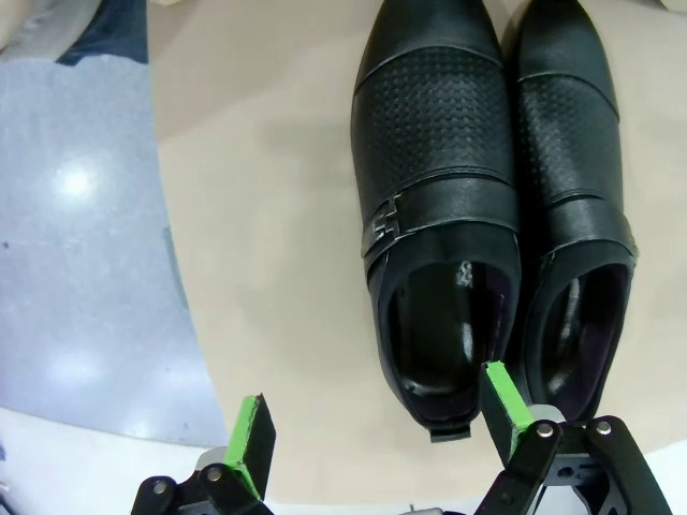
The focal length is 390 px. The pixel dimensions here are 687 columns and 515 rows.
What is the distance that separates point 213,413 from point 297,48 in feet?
4.825

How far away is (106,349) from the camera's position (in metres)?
1.358

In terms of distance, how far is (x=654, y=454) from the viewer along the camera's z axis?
0.326m

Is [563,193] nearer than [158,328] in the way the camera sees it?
Yes

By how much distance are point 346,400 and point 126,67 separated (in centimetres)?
124.7

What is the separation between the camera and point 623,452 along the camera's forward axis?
0.076 m

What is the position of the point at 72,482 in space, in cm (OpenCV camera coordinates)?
(-141.7, 103.5, 140.7)

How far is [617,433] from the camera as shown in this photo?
8.4 centimetres

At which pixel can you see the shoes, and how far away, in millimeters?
[440,203], 168 millimeters

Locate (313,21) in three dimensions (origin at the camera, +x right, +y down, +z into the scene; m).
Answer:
(-0.024, -0.163, 0.208)

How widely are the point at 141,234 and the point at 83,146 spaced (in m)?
0.394

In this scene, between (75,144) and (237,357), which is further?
(75,144)

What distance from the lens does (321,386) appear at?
30.4 cm

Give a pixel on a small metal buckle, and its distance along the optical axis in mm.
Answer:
(385, 224), 182 mm

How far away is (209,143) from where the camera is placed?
0.240m

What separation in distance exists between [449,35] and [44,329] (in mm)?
1895

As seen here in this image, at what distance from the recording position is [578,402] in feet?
0.706

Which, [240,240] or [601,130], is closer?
[601,130]

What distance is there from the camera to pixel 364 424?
0.316 metres
